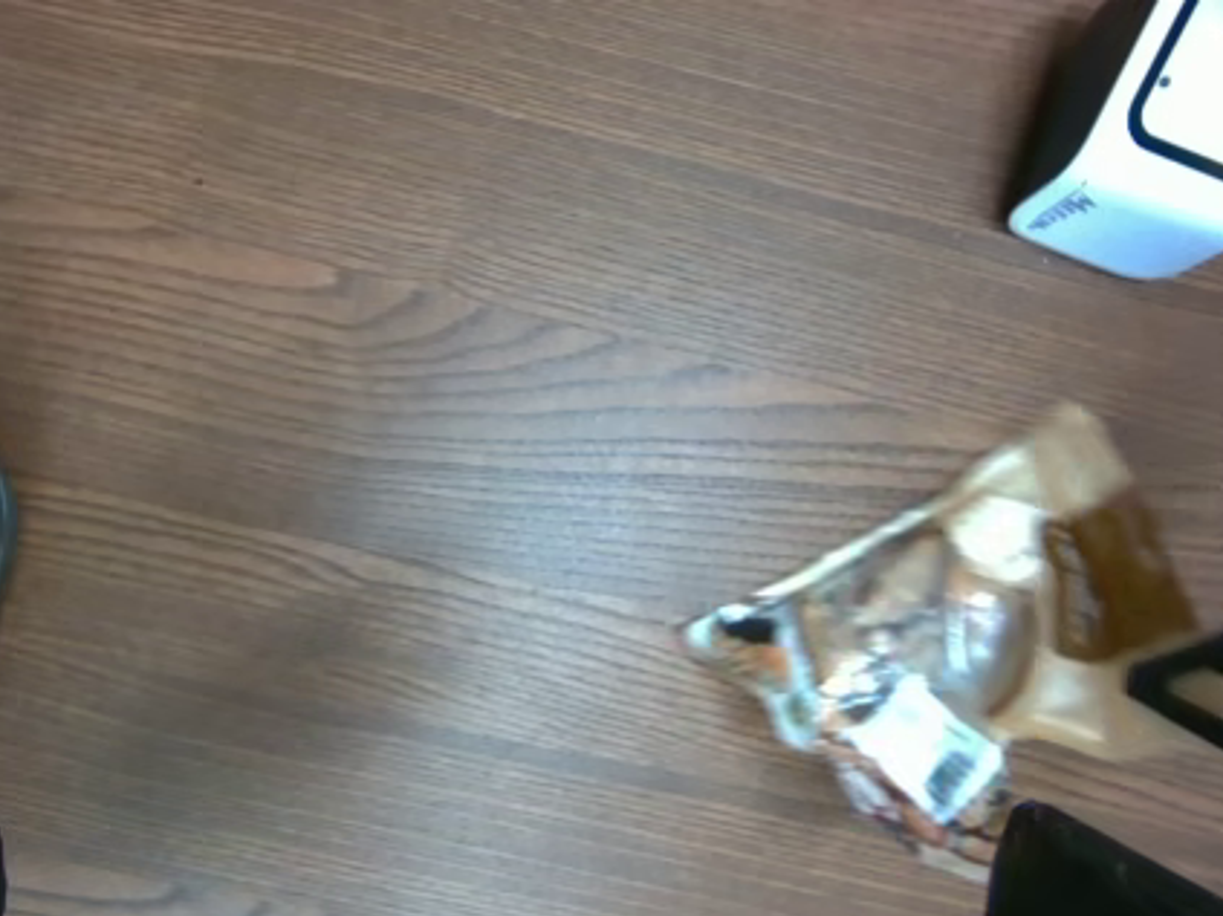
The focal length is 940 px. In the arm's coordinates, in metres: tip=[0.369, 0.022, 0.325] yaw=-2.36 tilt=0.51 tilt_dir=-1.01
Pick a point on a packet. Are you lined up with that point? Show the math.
Packet: pixel (946, 645)
Going straight down, the gripper lands at: (393, 625)
Gap right in the picture ≈ 0.261 m
Gap up in the picture ≈ -0.010 m
Picture right, in the arm's axes = (cos(yaw), sin(yaw)) = (cos(-2.36), sin(-2.36)) = (-0.710, -0.704)
Picture up, in the arm's axes = (-sin(yaw), cos(yaw)) = (0.704, -0.710)
Move = gap right * picture right + gap up * picture up = 0.261 * (-0.710, -0.704) + (-0.010) * (0.704, -0.710) = (-0.192, -0.177) m
New position = tip + move = (0.369, 0.022) + (-0.192, -0.177) = (0.177, -0.155) m
Length of the move = sqrt((-0.192)^2 + (-0.177)^2) = 0.261 m
Lined up (within 0.02 m)? 0.261 >= 0.02, so no
